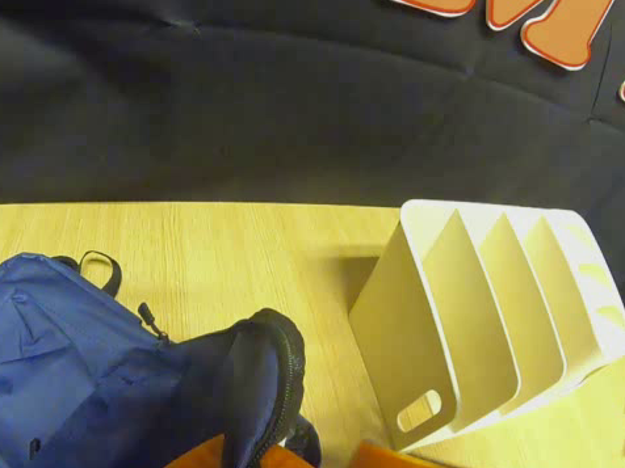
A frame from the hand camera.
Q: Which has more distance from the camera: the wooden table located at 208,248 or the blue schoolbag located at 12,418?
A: the wooden table
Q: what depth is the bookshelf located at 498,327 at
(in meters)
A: ~0.405 m
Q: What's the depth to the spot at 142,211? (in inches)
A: ~23.3 in
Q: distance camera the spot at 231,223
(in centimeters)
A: ~62.1 cm
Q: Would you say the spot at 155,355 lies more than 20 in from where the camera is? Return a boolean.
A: false
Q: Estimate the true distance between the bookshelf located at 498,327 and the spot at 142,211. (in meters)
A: ~0.511 m
